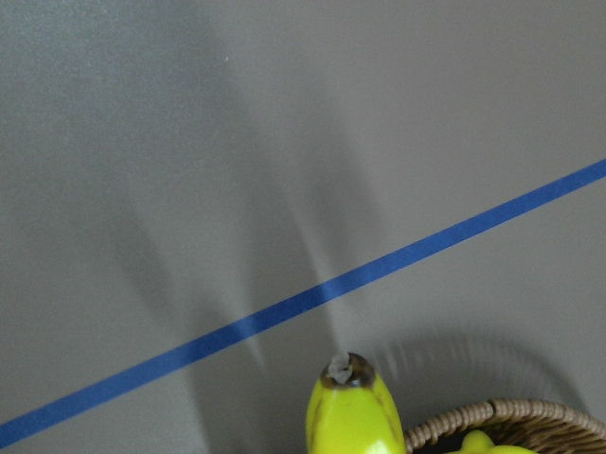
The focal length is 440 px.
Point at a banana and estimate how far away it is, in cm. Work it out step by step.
Pixel: (352, 418)
Edges: (309, 403), (393, 403)
Size in pixels = 393 - 309 = 84 px
Physical size ≈ 2.8 cm
Depth = focal length · physical size / size in pixels = 440 · 2.8 / 84 = 14.7 cm
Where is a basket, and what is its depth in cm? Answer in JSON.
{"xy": [547, 427], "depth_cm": 21.0}
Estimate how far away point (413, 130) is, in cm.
23.2
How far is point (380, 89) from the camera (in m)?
0.227
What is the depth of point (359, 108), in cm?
22.5
